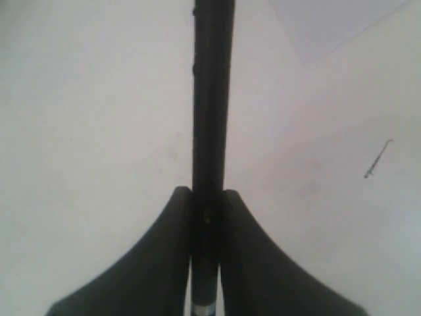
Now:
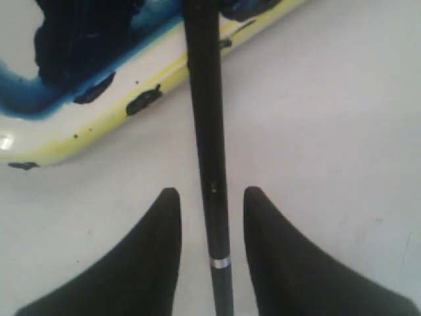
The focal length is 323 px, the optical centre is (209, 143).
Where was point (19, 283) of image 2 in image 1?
out of view
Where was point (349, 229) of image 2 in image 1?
[153, 151]
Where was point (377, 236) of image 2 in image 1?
[179, 150]
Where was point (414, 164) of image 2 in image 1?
[171, 84]
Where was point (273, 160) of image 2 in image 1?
[56, 114]
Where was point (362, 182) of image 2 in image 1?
[138, 110]
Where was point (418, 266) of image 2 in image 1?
[230, 165]
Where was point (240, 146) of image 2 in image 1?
[23, 110]
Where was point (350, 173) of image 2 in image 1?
[125, 106]
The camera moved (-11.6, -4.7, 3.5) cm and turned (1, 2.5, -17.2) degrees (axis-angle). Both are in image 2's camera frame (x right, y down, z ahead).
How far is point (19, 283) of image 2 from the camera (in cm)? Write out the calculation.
In image 1: out of view, so can't triangulate
Depth ≈ 15.9 cm
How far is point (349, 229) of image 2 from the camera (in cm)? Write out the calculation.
In image 1: (153, 151)
Lens distortion: small
With the camera's turn undone = (153, 151) rotated by (-1, -2.5, 17.2) degrees = (138, 137)
Disparity in x = 138 - 349 = -211 px
Pixels from centre = 138 - 209 = -71 px
Depth = (focal length × move right - pixels from centre × move ahead) / disparity = (323 × (-11.6) - (-71) × 3.5) / (-211) = (-3746.8 - (-248.5)) / (-211) = -3498.3 / (-211) = 16.6 cm
